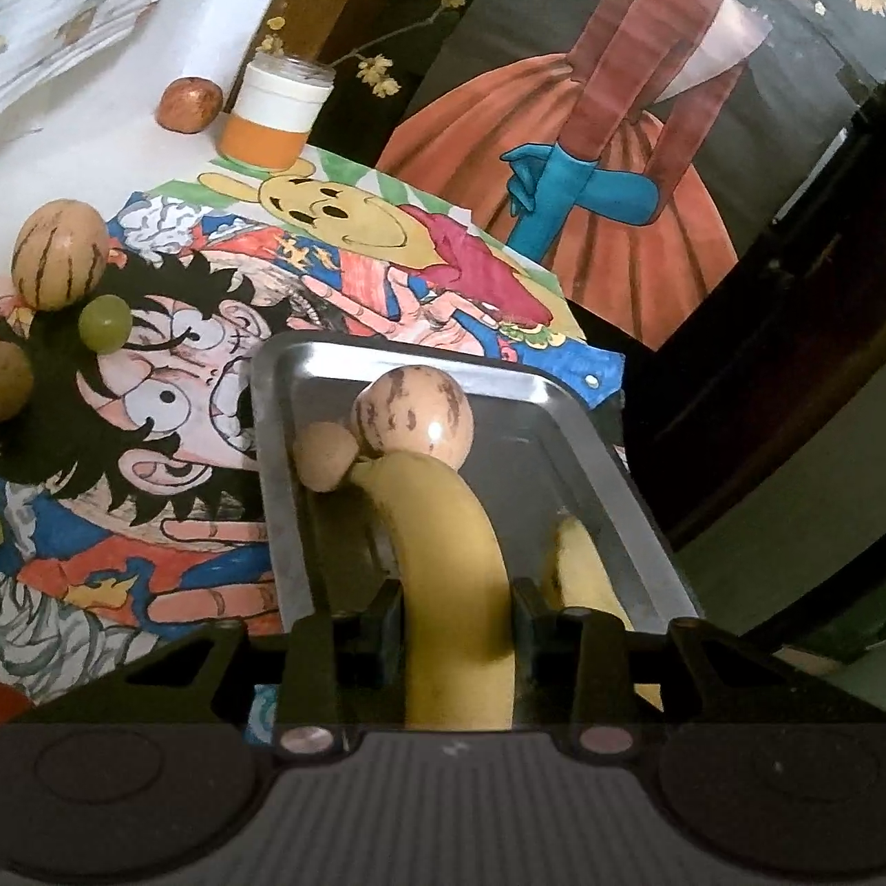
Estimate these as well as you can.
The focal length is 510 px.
If you crop this photo a little at a time from the bottom edge, which of the reddish fruit at (191, 105) or the striped tan melon gets cut off first?
The striped tan melon.
To tow the orange-and-white jar closer to the centre of the photo, which side of it should the rope be tied to, right or left?
Right.
If a plate must go to the right of both the reddish fruit at (191, 105) and the small tan fruit at (325, 456) in the image, which one must it go beside, the small tan fruit at (325, 456) or the reddish fruit at (191, 105)?
The small tan fruit.
Which side should I shove the orange-and-white jar from, left or right, so it slides out of the frame across the more distant side edge?
Left.
If the image is revealed gradually from the bottom up, which of the reddish fruit at (191, 105) or the striped tan melon appears last?
The reddish fruit.
If this image were mirrored left-to-right, would the reddish fruit at (191, 105) then be to the right or left of the striped tan melon?
Right.
